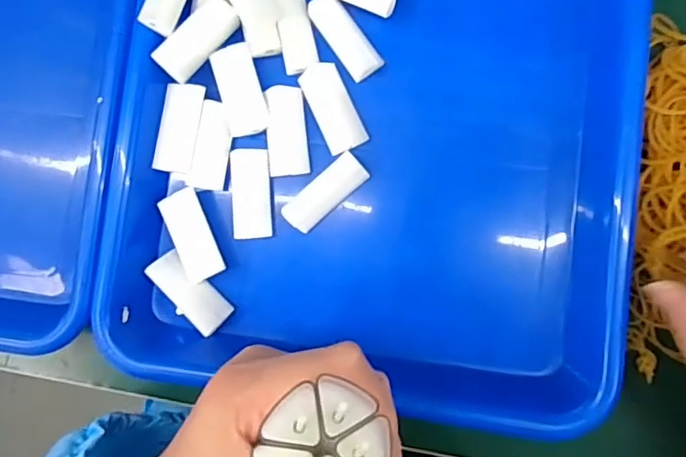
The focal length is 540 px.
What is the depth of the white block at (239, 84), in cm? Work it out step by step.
Endpoints: (228, 45), (253, 134)
Physical size ≈ 4.8 cm
Apparent size = √((253 − 228)² + (134 − 45)²) = 92 px
Distance from the camera = focal length × physical size ÷ apparent size = 540 × 4.8 ÷ 92 = 28.2 cm
